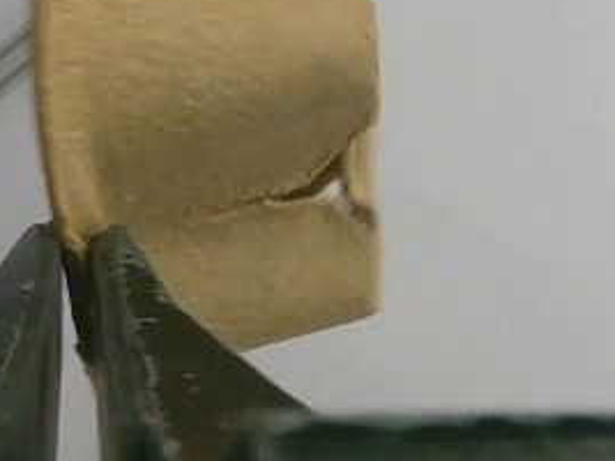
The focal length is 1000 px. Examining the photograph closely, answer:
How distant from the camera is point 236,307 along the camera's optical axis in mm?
155

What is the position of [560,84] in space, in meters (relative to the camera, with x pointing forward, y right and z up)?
(0.701, 0.162, 0.098)

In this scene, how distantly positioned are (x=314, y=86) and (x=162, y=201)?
0.03 m

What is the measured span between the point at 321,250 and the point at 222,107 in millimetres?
33

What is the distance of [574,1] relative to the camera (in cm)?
71.7

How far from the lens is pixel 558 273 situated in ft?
2.17

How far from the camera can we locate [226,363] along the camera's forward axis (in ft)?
0.31

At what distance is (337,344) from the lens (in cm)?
69.2

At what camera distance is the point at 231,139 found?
143 millimetres

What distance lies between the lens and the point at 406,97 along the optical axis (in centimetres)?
73.6

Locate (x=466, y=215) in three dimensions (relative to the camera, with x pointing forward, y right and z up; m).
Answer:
(0.693, 0.099, 0.012)

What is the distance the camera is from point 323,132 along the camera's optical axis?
0.15m

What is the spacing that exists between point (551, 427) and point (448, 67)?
710mm

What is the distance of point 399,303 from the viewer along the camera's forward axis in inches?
27.08

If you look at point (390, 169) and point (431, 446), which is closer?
point (431, 446)

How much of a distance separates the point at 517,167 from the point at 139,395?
62.6cm

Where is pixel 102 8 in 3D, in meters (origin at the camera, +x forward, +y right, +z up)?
(0.130, -0.027, 0.030)

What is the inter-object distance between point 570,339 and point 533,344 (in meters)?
0.02

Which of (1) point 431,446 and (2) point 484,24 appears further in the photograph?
(2) point 484,24

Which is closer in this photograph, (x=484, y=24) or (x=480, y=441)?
(x=480, y=441)

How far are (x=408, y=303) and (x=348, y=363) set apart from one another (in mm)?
55
